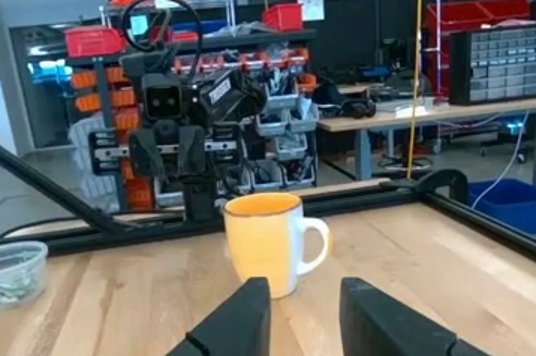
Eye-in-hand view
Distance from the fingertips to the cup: 15.5 inches.
